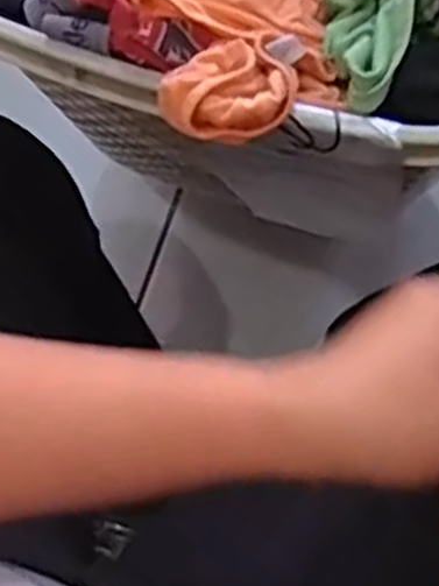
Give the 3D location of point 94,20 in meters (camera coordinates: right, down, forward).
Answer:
(-0.067, -0.145, 0.468)

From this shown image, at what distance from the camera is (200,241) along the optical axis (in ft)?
3.488

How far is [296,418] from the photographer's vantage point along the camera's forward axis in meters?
0.346

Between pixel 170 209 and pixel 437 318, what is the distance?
28.21 inches

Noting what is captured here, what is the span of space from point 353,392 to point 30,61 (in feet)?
0.866

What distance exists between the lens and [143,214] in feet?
3.441

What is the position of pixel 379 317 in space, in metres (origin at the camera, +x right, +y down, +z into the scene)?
(0.063, 0.009, 0.360)

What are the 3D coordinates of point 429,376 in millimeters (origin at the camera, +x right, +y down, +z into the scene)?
(79, 31, 348)

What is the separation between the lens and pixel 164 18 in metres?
0.462

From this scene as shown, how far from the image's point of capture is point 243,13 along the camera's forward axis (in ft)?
1.585

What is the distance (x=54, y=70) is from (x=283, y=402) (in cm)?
24.4

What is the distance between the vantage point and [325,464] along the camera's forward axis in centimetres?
34.9

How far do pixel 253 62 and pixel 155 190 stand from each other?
0.594 meters

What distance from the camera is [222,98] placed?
441mm

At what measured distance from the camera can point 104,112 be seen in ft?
2.031

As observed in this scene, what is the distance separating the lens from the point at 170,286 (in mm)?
1069

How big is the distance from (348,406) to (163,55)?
0.218m
